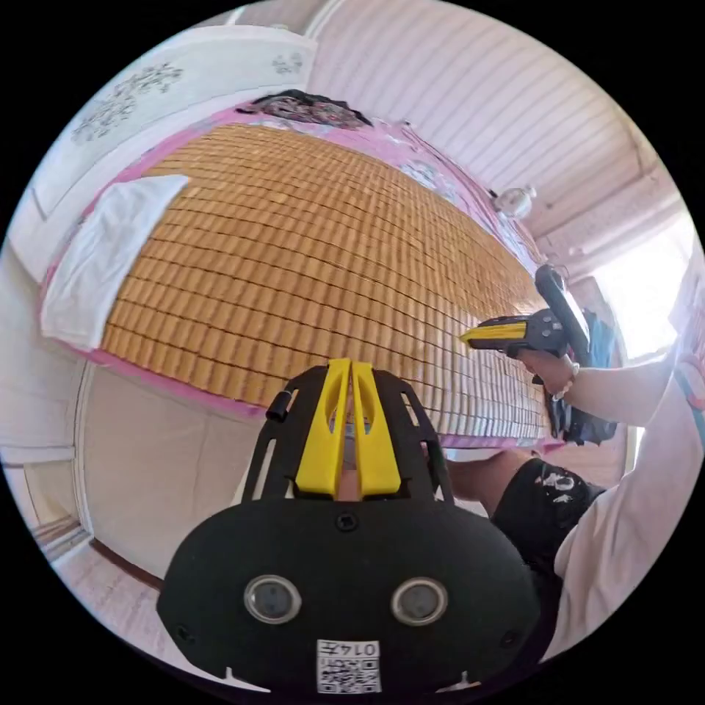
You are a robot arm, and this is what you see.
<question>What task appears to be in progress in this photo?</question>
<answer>Handling fabric on a bed</answer>
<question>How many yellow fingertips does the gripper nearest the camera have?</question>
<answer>Two</answer>
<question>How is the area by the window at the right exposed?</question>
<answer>Bright and overexposed</answer>
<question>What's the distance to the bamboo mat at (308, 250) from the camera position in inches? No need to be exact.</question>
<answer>Approx. 14 in</answer>
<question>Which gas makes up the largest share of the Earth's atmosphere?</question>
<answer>Nitrogen</answer>
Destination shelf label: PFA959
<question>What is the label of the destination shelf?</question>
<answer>PFA959</answer>
